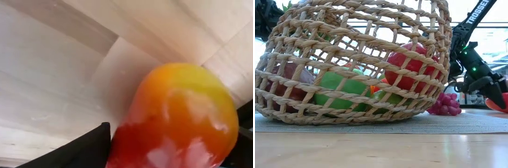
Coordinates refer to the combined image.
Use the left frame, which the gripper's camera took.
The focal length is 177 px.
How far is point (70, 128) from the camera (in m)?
0.126
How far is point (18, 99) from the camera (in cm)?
10.0
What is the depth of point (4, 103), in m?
0.100
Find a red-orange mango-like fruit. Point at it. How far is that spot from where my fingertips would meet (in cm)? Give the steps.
Where the fingertips would meet: pixel (170, 129), depth ≈ 10.9 cm
Red-orange mango-like fruit: pixel (172, 128), depth ≈ 7.6 cm
Ahead = object depth - fingertip depth = 7.6 - 10.9 = -3.3 cm
Right of the fingertips ≈ -0.2 cm
Down from the fingertips ≈ -0.6 cm
Distance = sqrt(ahead^2 + right^2 + down^2) = sqrt((-3.3)^2 + (-0.2)^2 + (-0.6)^2) = 3.4 cm
